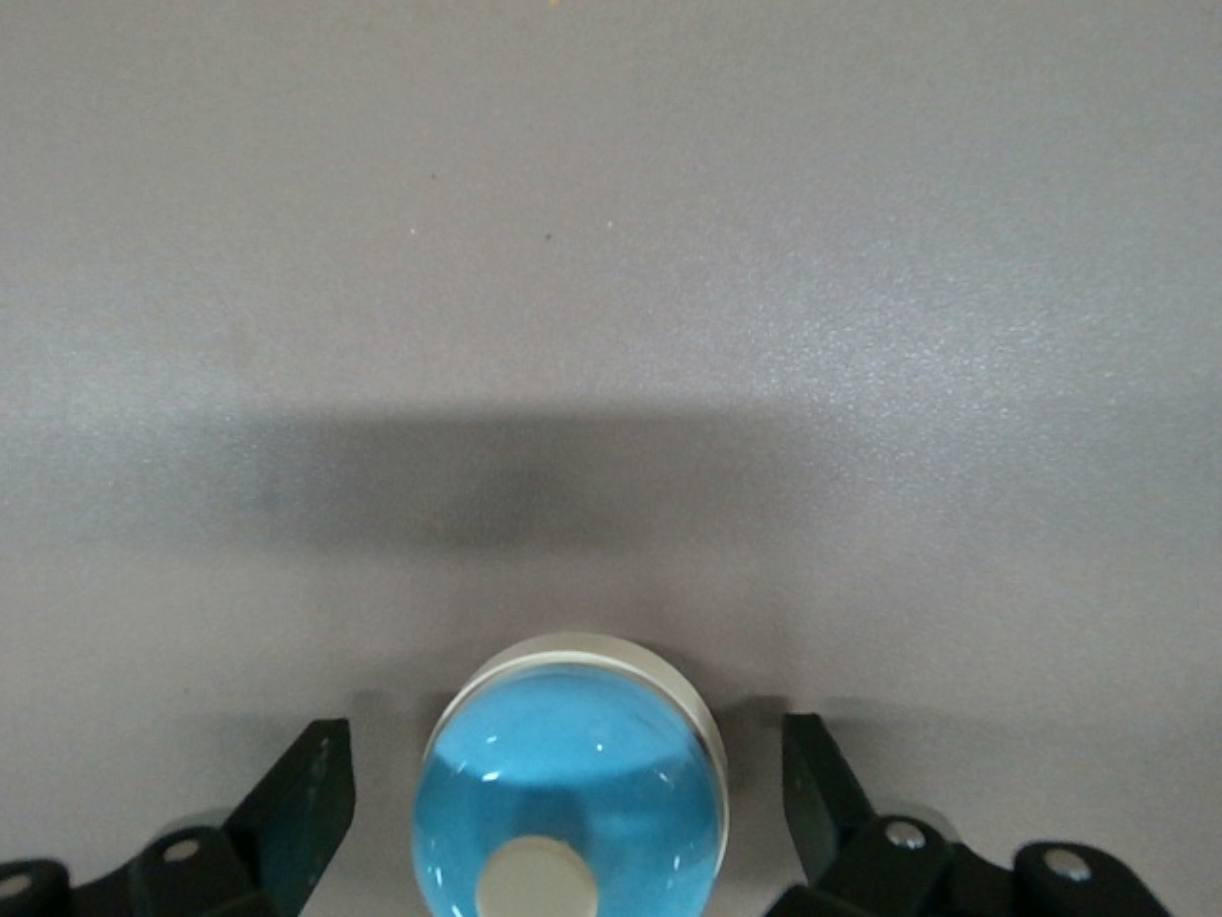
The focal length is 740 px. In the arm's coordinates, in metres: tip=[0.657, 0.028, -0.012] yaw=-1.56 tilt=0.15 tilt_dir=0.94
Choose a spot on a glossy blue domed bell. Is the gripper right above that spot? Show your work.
Glossy blue domed bell: pixel (571, 788)
Going straight down, the gripper lands at: (566, 730)
Error right in the picture ≈ 0.008 m
Error up in the picture ≈ 0.007 m (as if seen from straight overhead; perspective puts the point's pixel below the landing spot)
Picture right, in the arm's axes = (cos(yaw), sin(yaw)) = (cos(-1.56), sin(-1.56)) = (0.011, -1.000)
Picture up, in the arm's axes = (-sin(yaw), cos(yaw)) = (1.000, 0.011)
Move = error right × picture right + error up × picture up = 0.008 × (0.011, -1.000) + 0.007 × (1.000, 0.011) = (0.007, -0.008) m
Goal = tip + move = (0.657, 0.028) + (0.007, -0.008) = (0.664, 0.020) m
Length of the move = √(0.007² + (-0.008)²) = 0.011 m
Lined up (within 0.02 m)? 0.011 < 0.02, so yes
